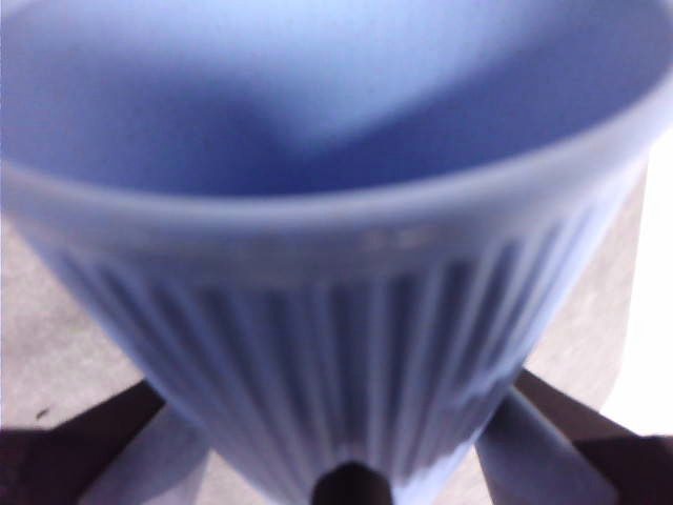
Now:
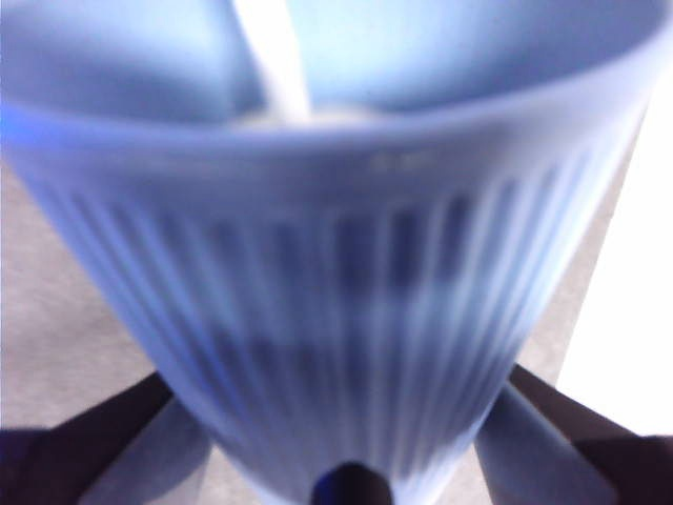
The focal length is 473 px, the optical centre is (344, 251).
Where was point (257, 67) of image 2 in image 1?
out of view
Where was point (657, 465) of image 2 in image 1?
on the gripper
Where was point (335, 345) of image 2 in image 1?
moved
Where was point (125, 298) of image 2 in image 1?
moved
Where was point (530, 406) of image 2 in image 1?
on the gripper
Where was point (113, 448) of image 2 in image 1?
on the gripper
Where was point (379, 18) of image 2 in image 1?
out of view
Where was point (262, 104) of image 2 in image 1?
out of view
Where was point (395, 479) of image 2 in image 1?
moved
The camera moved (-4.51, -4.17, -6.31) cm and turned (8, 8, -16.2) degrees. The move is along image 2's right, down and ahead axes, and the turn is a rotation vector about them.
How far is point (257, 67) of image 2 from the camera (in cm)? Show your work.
Same point in image 1: out of view, so can't triangulate
Depth by eye ≈ 12.4 cm
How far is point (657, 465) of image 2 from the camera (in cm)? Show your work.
Same point in image 1: it moves with the camera, so can't triangulate
Depth by eye ≈ 5.5 cm
